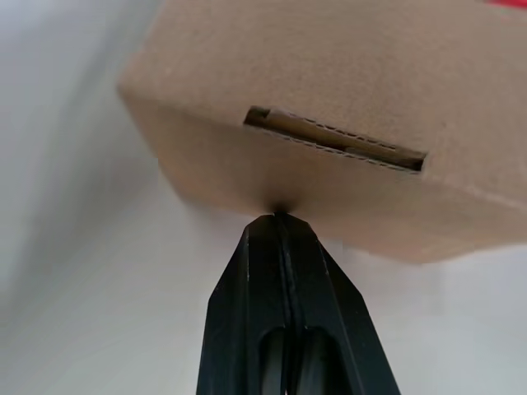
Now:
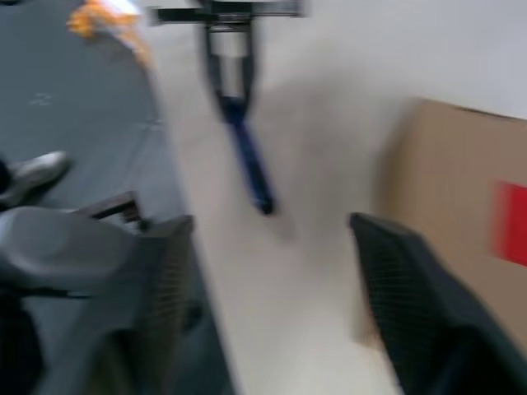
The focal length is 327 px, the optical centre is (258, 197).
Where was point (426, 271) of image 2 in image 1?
on the gripper
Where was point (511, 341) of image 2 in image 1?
on the gripper
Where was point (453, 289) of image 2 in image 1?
on the gripper
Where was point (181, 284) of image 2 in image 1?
on the gripper
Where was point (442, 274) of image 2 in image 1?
on the gripper
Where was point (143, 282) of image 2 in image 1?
on the gripper
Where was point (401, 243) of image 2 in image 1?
on the gripper
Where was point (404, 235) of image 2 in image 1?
on the gripper
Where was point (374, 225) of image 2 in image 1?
on the gripper
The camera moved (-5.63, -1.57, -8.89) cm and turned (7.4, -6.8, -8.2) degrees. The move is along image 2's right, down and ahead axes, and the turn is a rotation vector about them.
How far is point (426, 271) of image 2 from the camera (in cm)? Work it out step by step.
Match in image 1: it moves with the camera, so can't triangulate
Estimated depth: about 6.7 cm
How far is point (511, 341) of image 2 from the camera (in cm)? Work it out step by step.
Match in image 1: it moves with the camera, so can't triangulate
Estimated depth: about 5.9 cm
